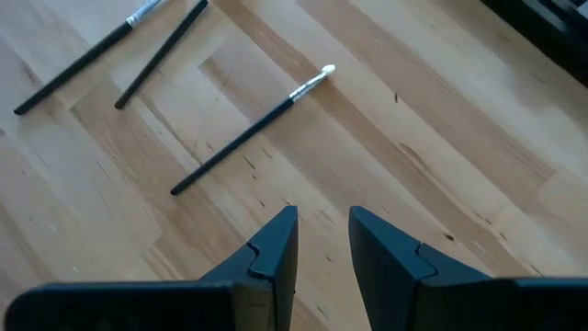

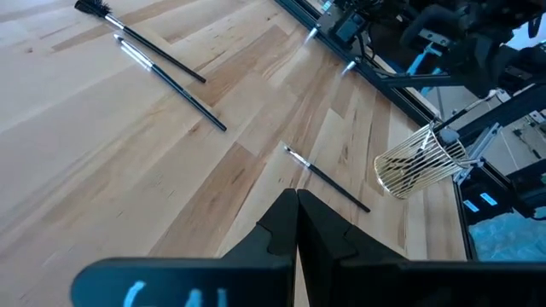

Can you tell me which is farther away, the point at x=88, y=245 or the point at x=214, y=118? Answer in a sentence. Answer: Depth comparison of the point at x=88, y=245 and the point at x=214, y=118: the farther is the point at x=214, y=118.
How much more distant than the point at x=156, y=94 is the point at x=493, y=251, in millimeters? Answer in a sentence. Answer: Subtracting the depth of the point at x=156, y=94 from that of the point at x=493, y=251 gives 1716 millimetres.
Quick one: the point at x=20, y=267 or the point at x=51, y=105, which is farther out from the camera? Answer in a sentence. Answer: Out of the point at x=51, y=105 and the point at x=20, y=267, the one further from the camera is the point at x=51, y=105.
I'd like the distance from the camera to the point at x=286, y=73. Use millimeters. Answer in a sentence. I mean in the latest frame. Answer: The camera's distance to the point at x=286, y=73 comes out to 446 millimetres.
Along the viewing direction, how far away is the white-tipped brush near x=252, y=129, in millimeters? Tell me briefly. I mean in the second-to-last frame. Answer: The white-tipped brush near x=252, y=129 sits 210 millimetres from the camera.
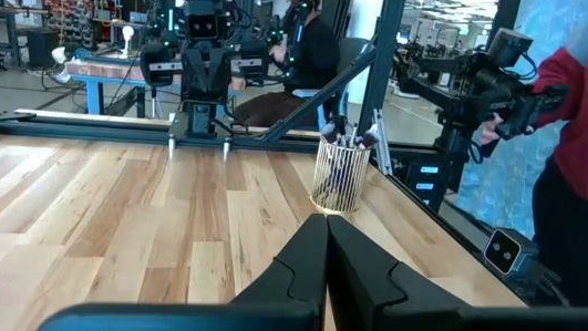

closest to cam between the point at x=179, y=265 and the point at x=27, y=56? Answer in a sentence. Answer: Of the two, the point at x=179, y=265 and the point at x=27, y=56, the one nearest the camera is the point at x=179, y=265.
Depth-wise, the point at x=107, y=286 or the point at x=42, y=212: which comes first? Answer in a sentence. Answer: Comparing how far the point at x=107, y=286 and the point at x=42, y=212 are from the camera, the nearer is the point at x=107, y=286.
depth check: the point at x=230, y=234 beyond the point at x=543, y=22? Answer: Nope.
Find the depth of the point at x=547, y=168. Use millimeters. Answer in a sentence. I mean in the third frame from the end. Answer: The picture puts the point at x=547, y=168 at a depth of 201 millimetres.
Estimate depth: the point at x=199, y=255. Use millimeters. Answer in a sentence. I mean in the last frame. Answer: From the look of it, the point at x=199, y=255 is 397 millimetres from the camera.
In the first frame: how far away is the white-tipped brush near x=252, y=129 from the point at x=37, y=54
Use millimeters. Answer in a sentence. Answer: The vector from the point at x=37, y=54 to the white-tipped brush near x=252, y=129 has a length of 177 millimetres.
